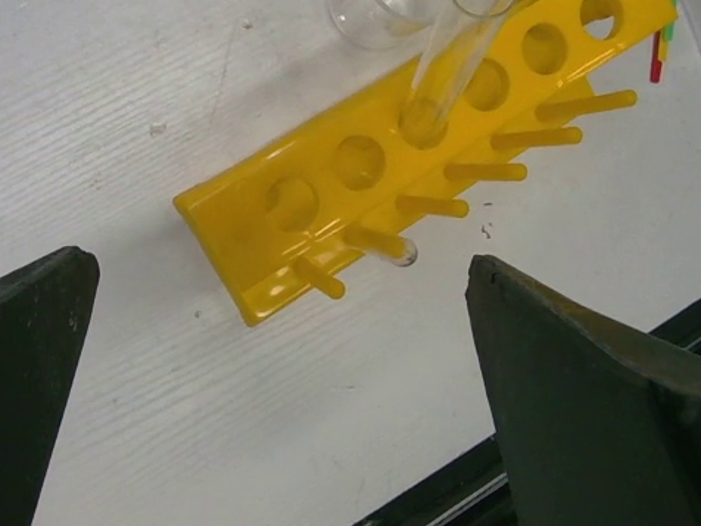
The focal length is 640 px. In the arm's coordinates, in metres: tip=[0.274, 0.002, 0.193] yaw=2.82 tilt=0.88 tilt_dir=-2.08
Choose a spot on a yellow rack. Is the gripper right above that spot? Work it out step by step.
Yellow rack: pixel (349, 164)
Where the gripper would land: (232, 231)
Offset right in the picture ~ 0.047 m
Offset up in the picture ~ 0.026 m
Picture right, in the arm's axes = (cos(yaw), sin(yaw)) = (cos(2.82), sin(2.82)) = (-0.949, 0.316)
Picture up, in the arm's axes = (-sin(yaw), cos(yaw)) = (-0.316, -0.949)
Move = offset right * picture right + offset up * picture up = 0.047 * (-0.949, 0.316) + 0.026 * (-0.316, -0.949) = (-0.053, -0.010) m
New position = tip + move = (0.274, 0.002) + (-0.053, -0.010) = (0.221, -0.008) m
Length of the move = sqrt((-0.053)**2 + (-0.010)**2) = 0.054 m
Lined up (within 0.02 m)? 0.054 >= 0.02, so no
